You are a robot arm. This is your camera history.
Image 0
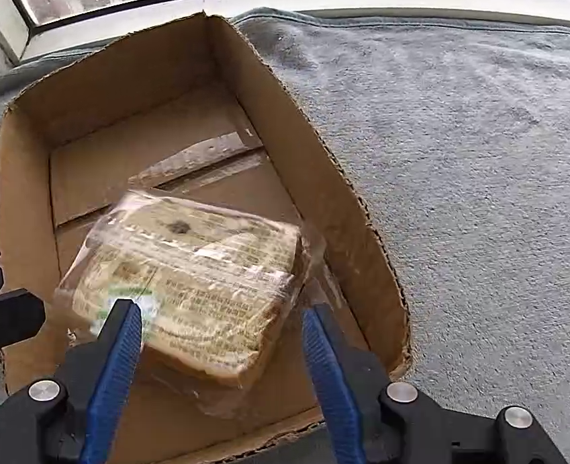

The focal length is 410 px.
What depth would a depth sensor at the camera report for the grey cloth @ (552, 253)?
roughly 21.8 centimeters
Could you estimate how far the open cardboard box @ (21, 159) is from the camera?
roughly 23.2 centimeters
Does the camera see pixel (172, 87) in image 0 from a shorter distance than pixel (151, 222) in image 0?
no
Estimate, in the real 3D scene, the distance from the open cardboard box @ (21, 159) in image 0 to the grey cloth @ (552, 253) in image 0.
roughly 34.7 centimeters
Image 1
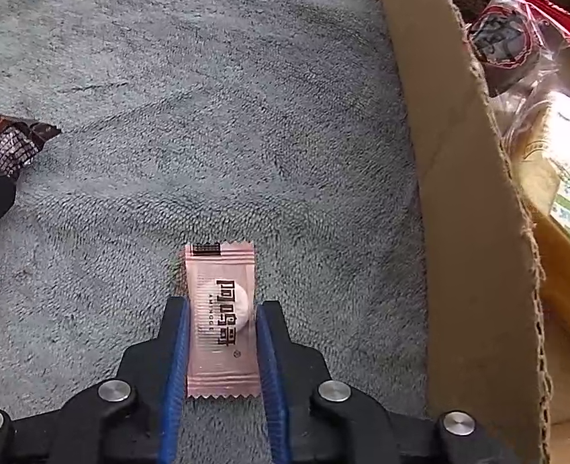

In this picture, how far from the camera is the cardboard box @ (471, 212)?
roughly 10.9 centimeters
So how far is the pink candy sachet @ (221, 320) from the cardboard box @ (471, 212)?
roughly 7.9 centimeters
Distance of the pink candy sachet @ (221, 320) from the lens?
roughly 12.1 centimeters
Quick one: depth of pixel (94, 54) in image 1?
roughly 16.0 centimeters
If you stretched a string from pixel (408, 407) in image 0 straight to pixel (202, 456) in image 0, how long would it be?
roughly 10.6 centimeters
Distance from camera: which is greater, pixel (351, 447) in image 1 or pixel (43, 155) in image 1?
pixel (43, 155) in image 1
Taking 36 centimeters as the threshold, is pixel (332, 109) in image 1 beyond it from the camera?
no
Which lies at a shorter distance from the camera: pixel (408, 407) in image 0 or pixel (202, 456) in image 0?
pixel (408, 407) in image 0
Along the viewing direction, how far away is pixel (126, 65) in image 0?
roughly 26.0 centimeters
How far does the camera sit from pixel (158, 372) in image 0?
roughly 18.0 centimeters
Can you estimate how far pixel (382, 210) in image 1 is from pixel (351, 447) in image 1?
roughly 10.0 centimeters
